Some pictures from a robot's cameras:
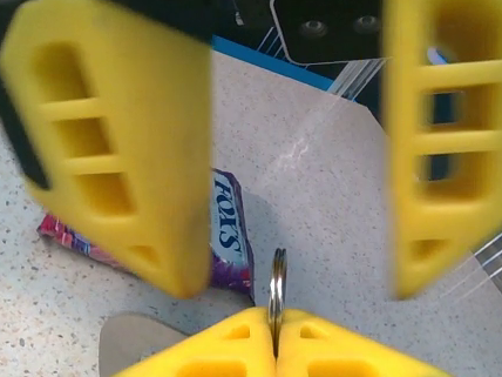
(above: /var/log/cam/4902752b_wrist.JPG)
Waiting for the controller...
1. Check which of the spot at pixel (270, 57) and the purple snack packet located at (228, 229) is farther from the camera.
The spot at pixel (270, 57)
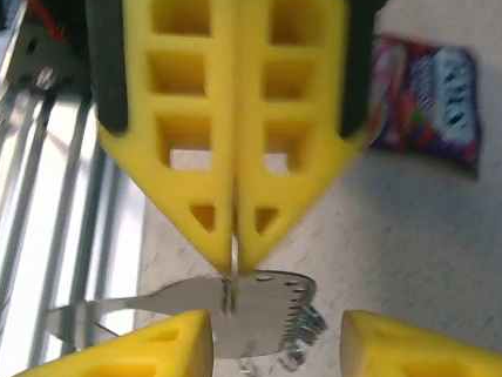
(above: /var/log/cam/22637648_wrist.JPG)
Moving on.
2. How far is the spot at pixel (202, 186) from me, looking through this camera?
Approximately 3.4 inches
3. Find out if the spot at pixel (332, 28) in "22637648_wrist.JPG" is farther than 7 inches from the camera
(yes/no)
No
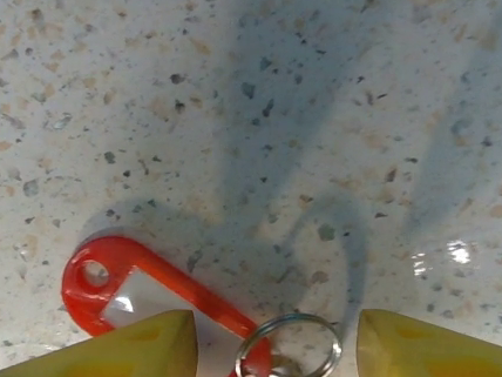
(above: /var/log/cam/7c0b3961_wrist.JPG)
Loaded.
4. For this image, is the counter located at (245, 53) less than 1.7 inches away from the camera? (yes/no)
No
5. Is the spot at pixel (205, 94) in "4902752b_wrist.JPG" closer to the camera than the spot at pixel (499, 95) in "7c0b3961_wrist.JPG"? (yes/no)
No
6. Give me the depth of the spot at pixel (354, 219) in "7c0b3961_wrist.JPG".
Approximately 3.8 inches
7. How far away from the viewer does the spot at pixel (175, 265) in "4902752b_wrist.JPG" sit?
Approximately 3.7 inches
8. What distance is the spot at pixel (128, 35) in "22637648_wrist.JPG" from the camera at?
Approximately 3.1 inches
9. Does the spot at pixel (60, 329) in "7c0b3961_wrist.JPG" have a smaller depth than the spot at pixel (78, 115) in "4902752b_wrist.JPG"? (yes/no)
No
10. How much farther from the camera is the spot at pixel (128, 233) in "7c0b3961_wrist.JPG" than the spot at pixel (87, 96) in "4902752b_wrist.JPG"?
0.9 inches
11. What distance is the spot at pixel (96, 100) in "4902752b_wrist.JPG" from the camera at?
Approximately 2.9 inches
